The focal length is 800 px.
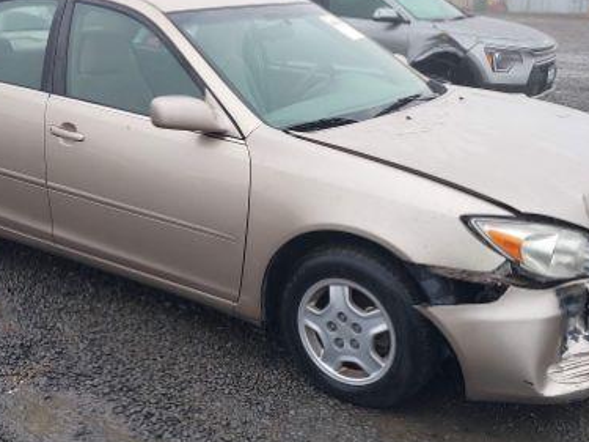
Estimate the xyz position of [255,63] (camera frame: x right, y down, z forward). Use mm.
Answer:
(-182, -721, 3697)

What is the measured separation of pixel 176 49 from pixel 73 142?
660 mm

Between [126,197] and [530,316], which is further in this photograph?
[126,197]

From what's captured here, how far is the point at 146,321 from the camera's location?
3.94 meters

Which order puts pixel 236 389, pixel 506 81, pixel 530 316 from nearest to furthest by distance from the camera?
pixel 530 316 → pixel 236 389 → pixel 506 81

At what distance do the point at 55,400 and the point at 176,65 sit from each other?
1541 millimetres

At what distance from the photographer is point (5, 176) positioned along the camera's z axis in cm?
402

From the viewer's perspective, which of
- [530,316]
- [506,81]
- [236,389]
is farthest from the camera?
[506,81]

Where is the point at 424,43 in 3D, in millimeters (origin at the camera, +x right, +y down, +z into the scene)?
(1376, -1877, 8626)

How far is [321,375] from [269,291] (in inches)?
16.1

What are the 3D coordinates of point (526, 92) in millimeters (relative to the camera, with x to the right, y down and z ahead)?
(2392, -1323, 8425)

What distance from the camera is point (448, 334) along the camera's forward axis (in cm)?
290

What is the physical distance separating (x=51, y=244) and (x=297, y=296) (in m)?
1.49

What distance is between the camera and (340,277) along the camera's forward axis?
309cm

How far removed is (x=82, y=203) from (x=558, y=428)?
7.57ft

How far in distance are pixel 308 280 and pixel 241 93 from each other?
0.87 m

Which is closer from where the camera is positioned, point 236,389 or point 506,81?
point 236,389

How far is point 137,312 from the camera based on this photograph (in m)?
4.03

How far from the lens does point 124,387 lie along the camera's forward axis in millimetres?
3361

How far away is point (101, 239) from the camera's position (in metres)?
3.77

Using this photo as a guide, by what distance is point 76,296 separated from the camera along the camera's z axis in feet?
13.8

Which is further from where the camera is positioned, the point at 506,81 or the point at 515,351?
the point at 506,81

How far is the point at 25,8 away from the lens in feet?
13.4
